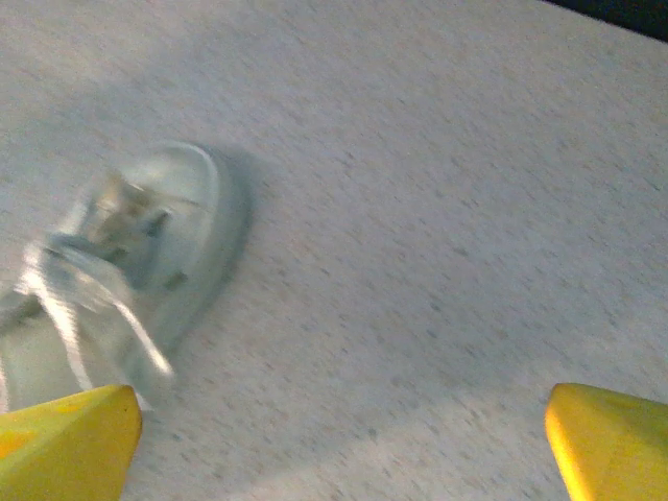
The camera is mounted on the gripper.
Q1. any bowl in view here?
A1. No, there's no bowl in view.

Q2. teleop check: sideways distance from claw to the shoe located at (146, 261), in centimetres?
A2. Approximately 10.2 centimeters left.

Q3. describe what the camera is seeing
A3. A pale grey-green lace-up shoe sits at the left on a speckled light surface, with two yellow gripper tips at the bottom corners and a dark edge at the top right.

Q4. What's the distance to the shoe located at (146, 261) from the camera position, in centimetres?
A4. The depth is 21.6 centimeters.

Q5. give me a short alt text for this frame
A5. Blurry pale lace-up shoe on a speckled surface, seen between yellow gripper fingers.

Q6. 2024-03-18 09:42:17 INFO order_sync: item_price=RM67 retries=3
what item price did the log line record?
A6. The log line recorded an item price of RM67.

